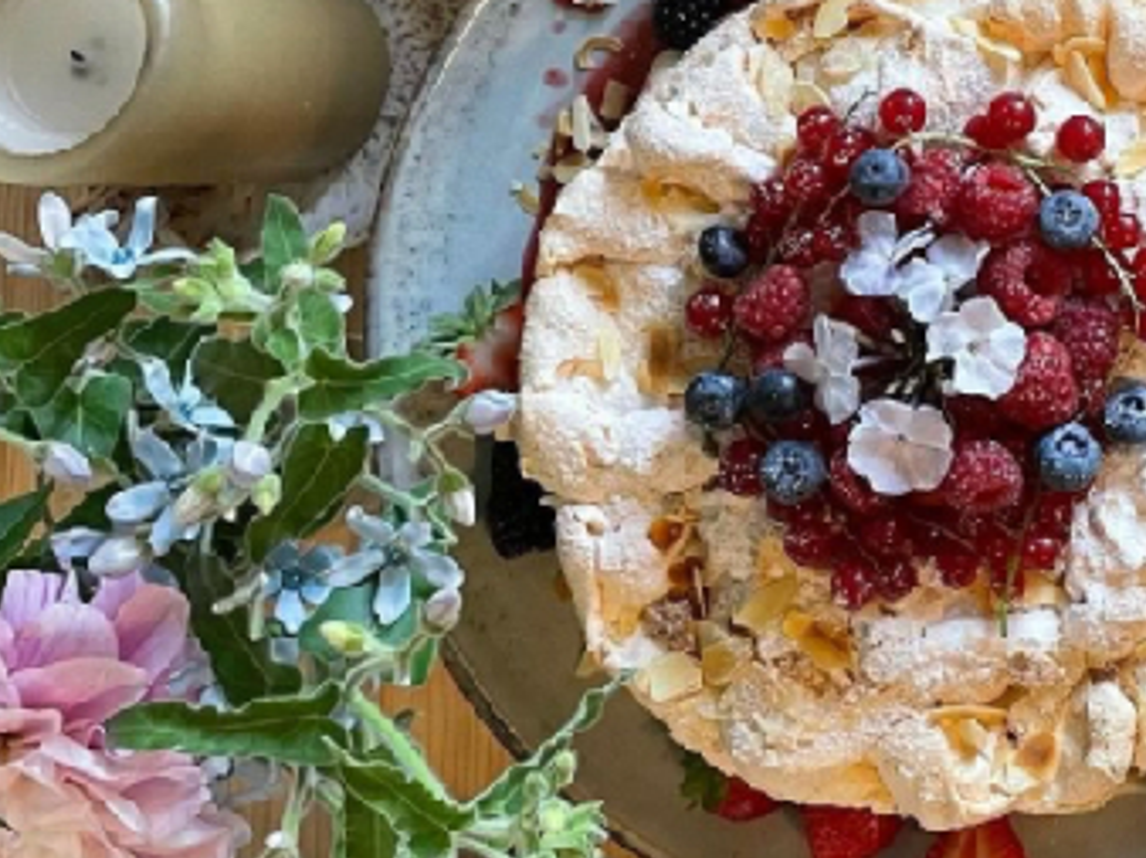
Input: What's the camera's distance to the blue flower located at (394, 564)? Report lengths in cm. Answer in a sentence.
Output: Relative to the camera, the blue flower located at (394, 564) sits at a depth of 74.6 centimetres.
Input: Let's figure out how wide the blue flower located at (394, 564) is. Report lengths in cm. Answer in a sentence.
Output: The physical width of the blue flower located at (394, 564) comes out to 2.8 centimetres.
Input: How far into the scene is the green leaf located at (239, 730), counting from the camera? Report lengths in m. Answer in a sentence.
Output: From where the picture was taken, the green leaf located at (239, 730) is about 0.698 metres away.
